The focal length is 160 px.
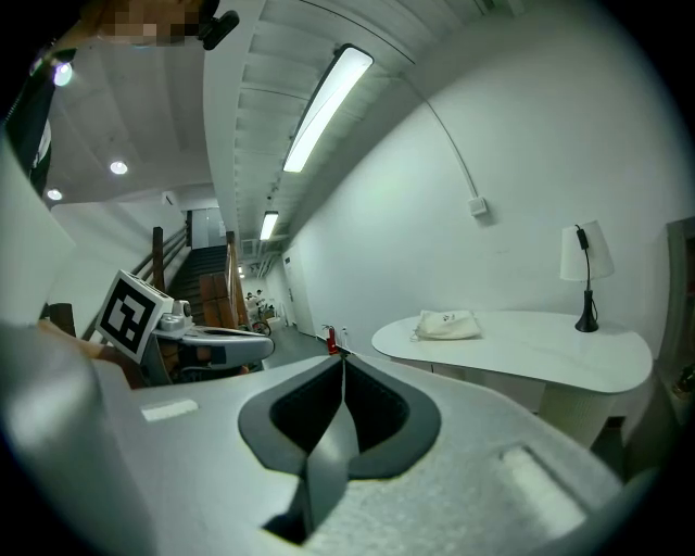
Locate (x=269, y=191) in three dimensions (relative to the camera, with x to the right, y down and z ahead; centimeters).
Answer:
(-117.6, -129.5, 224.4)

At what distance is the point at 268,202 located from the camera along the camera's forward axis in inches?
99.50

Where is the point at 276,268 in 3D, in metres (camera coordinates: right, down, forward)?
(-2.107, -0.209, 4.737)

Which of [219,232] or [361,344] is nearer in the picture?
[361,344]

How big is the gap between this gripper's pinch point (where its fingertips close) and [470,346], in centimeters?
66.7

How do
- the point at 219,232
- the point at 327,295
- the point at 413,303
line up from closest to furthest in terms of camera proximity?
the point at 413,303, the point at 327,295, the point at 219,232

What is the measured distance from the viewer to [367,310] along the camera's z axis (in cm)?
172.7

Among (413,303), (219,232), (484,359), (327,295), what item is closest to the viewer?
(484,359)

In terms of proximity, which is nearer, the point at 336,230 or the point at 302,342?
the point at 336,230

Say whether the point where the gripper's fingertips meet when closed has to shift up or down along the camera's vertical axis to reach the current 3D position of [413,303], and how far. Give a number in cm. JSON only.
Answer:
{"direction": "down", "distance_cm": 16.4}

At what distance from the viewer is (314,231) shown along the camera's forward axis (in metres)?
2.54

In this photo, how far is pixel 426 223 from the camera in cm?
103.0

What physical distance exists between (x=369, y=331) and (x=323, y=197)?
185.7 cm

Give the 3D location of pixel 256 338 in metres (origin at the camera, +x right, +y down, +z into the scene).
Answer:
(-0.100, 0.070, 0.164)

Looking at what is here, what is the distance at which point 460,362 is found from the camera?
449 millimetres

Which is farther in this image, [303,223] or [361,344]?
[303,223]

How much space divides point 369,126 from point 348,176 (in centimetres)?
55.7

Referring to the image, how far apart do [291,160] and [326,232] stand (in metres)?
1.08

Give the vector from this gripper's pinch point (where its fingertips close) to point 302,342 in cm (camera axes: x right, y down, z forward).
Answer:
(-90.8, 134.6, 313.1)

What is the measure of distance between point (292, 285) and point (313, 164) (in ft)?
8.96

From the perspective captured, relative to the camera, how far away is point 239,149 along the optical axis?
4.227 ft

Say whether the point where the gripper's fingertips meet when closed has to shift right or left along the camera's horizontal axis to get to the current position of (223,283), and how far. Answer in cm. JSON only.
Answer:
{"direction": "left", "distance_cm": 72.5}

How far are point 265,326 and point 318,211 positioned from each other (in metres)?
3.46

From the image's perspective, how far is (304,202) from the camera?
2714mm

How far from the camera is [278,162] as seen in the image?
169.7cm

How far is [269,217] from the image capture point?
7.899 ft

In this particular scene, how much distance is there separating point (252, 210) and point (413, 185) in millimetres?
2732
